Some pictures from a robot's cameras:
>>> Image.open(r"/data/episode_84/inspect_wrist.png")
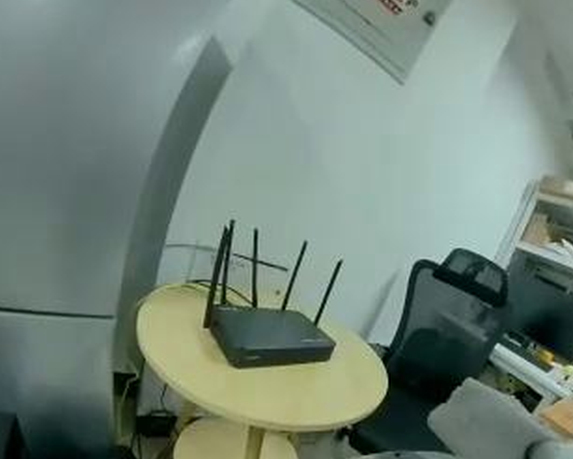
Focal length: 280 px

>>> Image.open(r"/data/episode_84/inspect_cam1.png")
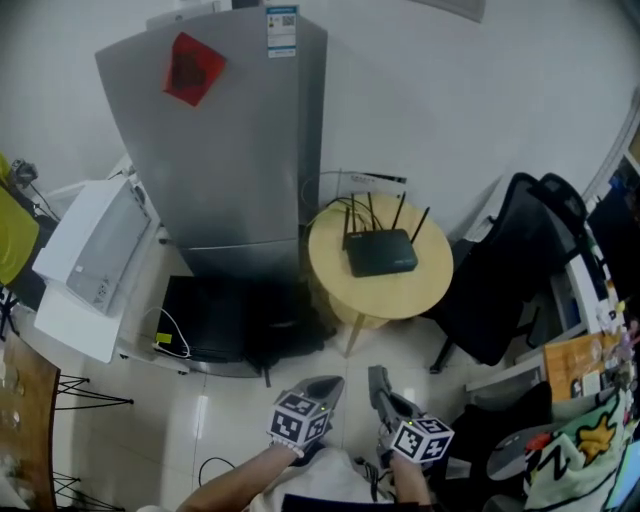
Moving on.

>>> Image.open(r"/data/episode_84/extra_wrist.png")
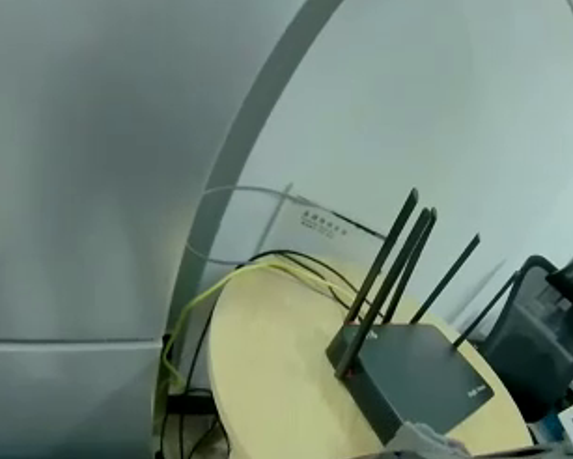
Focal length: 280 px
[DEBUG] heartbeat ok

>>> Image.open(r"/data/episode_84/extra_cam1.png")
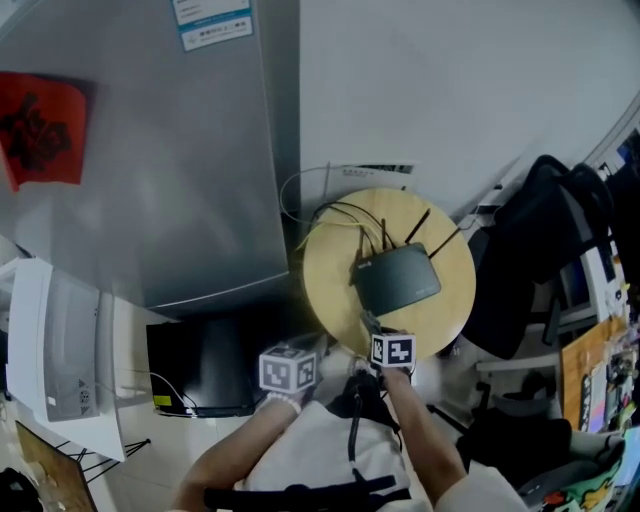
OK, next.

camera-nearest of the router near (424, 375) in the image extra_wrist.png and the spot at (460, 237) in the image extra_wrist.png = router near (424, 375) in the image extra_wrist.png
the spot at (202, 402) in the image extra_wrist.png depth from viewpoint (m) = 0.830
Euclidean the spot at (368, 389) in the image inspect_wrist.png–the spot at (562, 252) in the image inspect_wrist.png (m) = 1.980
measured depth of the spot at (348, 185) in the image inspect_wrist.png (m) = 1.053
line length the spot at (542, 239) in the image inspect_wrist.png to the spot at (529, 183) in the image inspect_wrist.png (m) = 0.491
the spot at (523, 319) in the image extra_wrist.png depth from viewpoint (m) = 0.729
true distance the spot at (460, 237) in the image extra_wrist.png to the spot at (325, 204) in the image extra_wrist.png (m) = 0.442
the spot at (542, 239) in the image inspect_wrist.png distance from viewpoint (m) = 1.539
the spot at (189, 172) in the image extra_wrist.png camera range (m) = 0.240
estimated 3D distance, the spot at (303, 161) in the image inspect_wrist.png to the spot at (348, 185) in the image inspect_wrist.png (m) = 0.190
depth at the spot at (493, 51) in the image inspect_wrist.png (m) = 1.120
